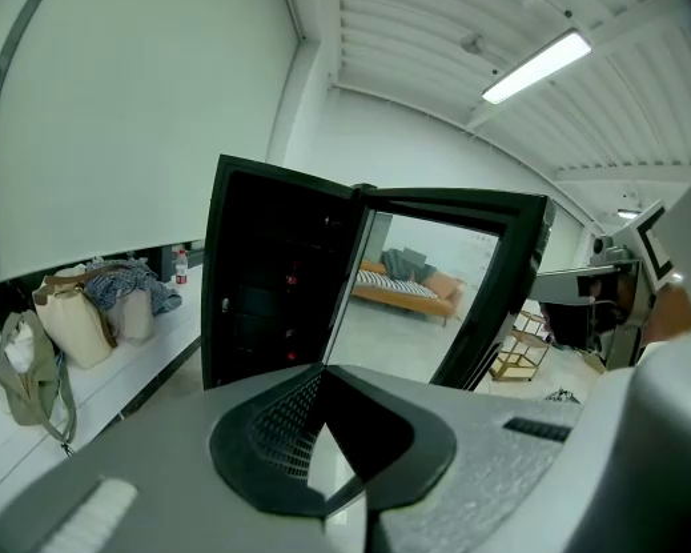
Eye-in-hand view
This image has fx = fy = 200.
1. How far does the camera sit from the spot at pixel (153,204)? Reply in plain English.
0.66 m.
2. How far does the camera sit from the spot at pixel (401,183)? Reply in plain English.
2.56 m.
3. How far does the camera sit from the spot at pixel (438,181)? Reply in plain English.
2.55 m.
